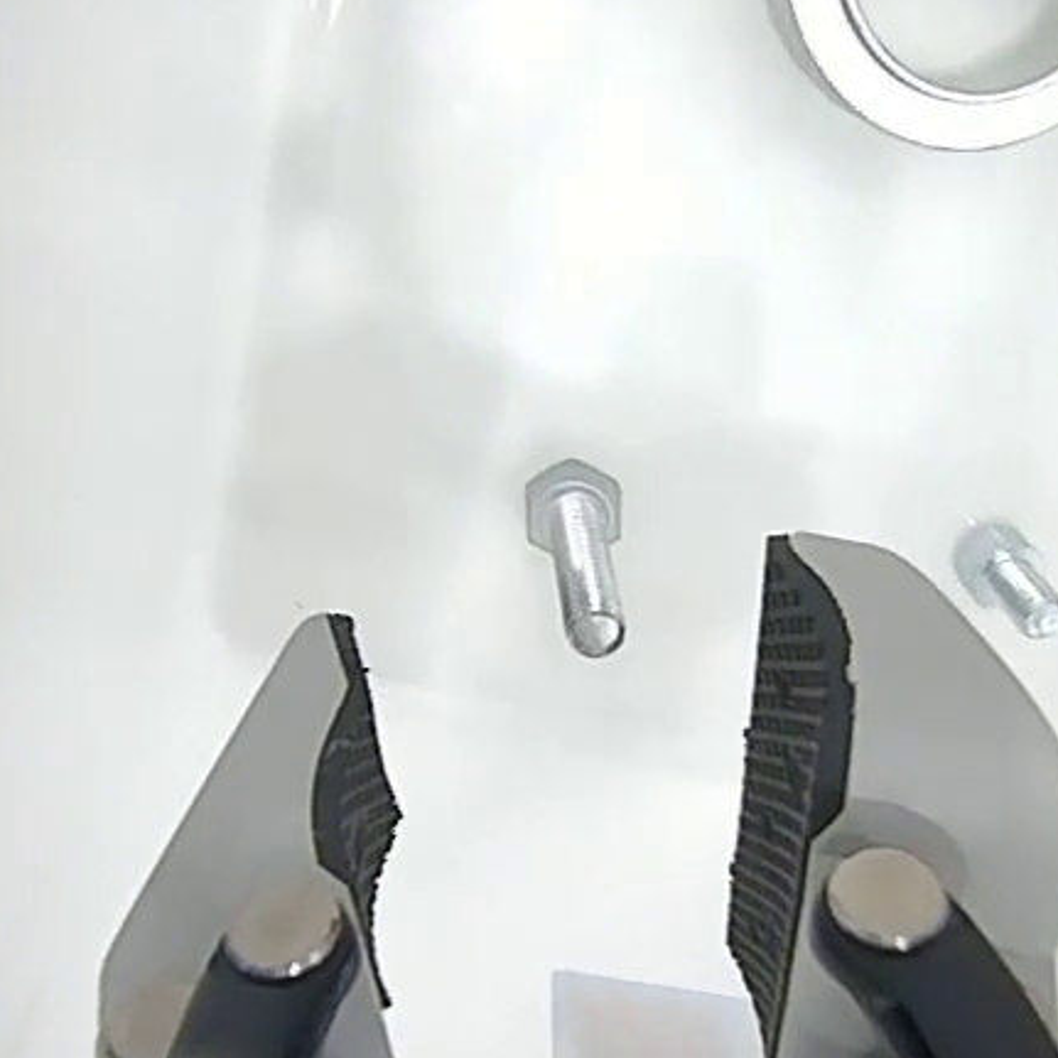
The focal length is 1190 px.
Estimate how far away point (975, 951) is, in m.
0.08
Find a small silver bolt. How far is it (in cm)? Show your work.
Position in the image: (575, 558)
Opposite edges: (571, 460), (578, 651)
Size in the image = sqrt((578 - 571)**2 + (651 - 460)**2) = 191 px
True size ~ 2.8 cm
Depth = focal length * true size / size in the image = 1190 * 2.8 / 191 = 17.4 cm
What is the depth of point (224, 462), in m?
0.17
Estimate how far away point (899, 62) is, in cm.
15.2
